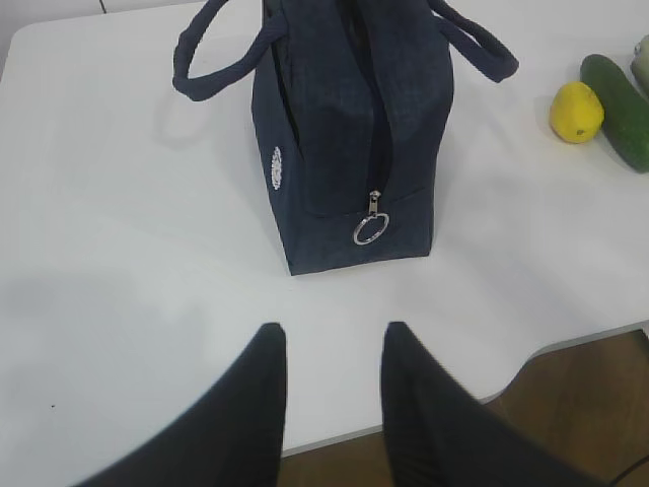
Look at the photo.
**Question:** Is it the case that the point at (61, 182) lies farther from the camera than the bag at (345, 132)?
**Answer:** yes

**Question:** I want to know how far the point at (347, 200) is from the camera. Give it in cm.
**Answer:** around 35.0 cm

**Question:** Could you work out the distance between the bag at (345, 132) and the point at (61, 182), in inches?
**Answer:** around 12.4 in

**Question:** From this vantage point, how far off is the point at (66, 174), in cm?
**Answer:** around 48.3 cm

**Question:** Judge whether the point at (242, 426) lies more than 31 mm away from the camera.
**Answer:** yes

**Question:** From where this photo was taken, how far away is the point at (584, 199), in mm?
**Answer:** around 462 mm

